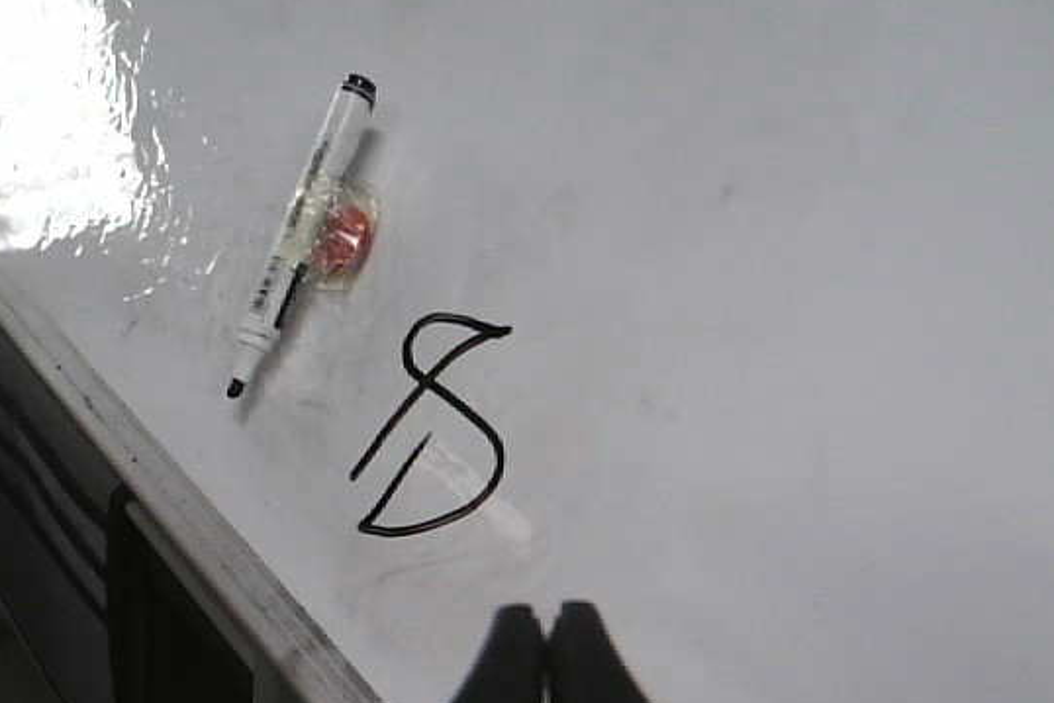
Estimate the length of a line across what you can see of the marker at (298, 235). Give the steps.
Actual size ~ 13.8 cm
Edge pixels: (231, 399), (364, 76)
Size in the image = sqrt((364 - 231)**2 + (399 - 76)**2) = 349 px
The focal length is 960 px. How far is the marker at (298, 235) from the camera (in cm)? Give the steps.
Depth = focal length * actual size / size in the image = 960 * 13.8 / 349 = 38.0 cm
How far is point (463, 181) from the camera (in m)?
0.38
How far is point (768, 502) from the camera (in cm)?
28.1
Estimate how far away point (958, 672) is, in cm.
24.5
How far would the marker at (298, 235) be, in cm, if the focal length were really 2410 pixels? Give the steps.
Depth = focal length * actual size / size in the image = 2410 * 13.8 / 349 = 95.3 cm
